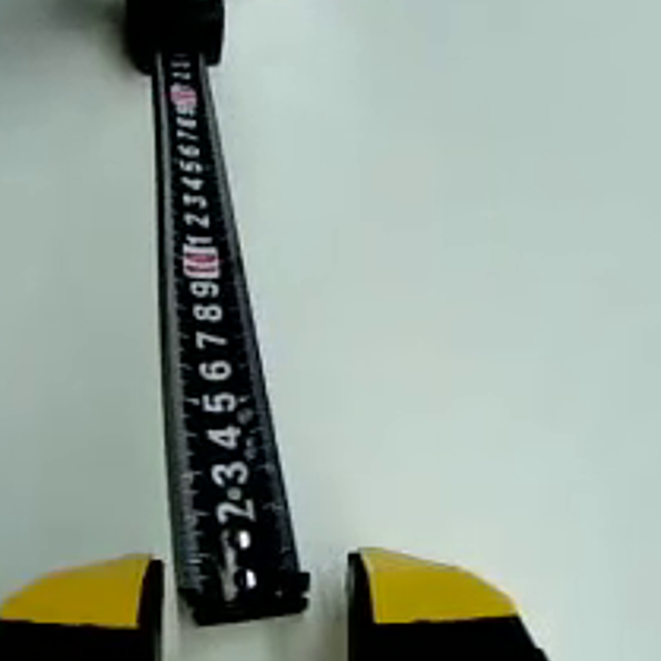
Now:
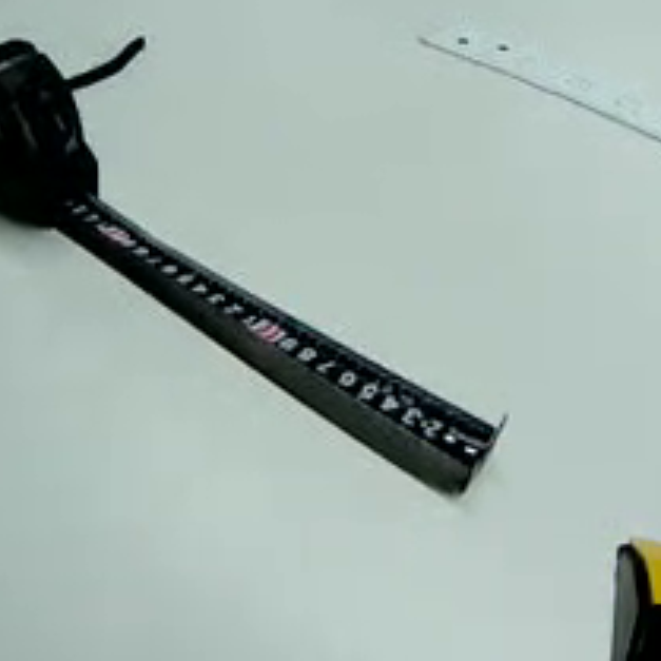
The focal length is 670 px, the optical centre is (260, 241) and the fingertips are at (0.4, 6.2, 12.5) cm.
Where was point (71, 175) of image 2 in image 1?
[182, 25]
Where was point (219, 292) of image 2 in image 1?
[207, 196]
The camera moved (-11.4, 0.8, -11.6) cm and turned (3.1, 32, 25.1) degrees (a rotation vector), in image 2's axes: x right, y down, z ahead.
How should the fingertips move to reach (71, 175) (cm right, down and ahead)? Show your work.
Match in image 1: (182, 25)
Lens distortion: small
Corrected for the turn = (182, 25) rotated by (-3.1, -32, -25.1) degrees = (-373, 171)
Parallax in x = -373 − 71 = -444 px
Pixels from centre = -373 − 260 = -633 px
Depth = (focal length × move right − pixels from centre × move ahead) ÷ parallax = (670 × (-11.4) − (-633) × (-11.6)) ÷ (-444) = (-7638 − 7342.8) ÷ (-444) = -14980.8 ÷ (-444) = 33.7 cm
Right of the camera ≈ -9.9 cm
Down from the camera ≈ -3.4 cm
Offset = (right, down, depth) − fingertips = (-9.9, -3.4, 33.7) − (0.4, 6.2, 12.5) = (-10.3, -9.6, 21.2) cm
Is that point where the fingertips would close? no
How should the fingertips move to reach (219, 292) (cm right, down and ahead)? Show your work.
Match in image 1: (207, 196)
Lens distortion: small
Corrected for the turn = (207, 196) rotated by (-3.1, -32, -25.1) degrees = (-231, 355)
Parallax in x = -231 − 219 = -450 px
Pixels from centre = -231 − 260 = -491 px
Depth = (focal length × move right − pixels from centre × move ahead) ÷ parallax = (670 × (-11.4) − (-491) × (-11.6)) ÷ (-450) = (-7638 − 5695.6) ÷ (-450) = -13333.6 ÷ (-450) = 29.6 cm
Right of the camera = (x − centre x) × depth ÷ focal length = (219 − 260) × 29.6 ÷ 670 = -1.8 cm
Down from the camera = (y − centre y) × depth ÷ focal length = (292 − 241) × 29.6 ÷ 670 = 2.3 cm
Offset = (right, down, depth) − fingertips = (-1.8, 2.3, 29.6) − (0.4, 6.2, 12.5) = (-2.2, -3.9, 17.1) cm
Is that point where the fingertips would close? no
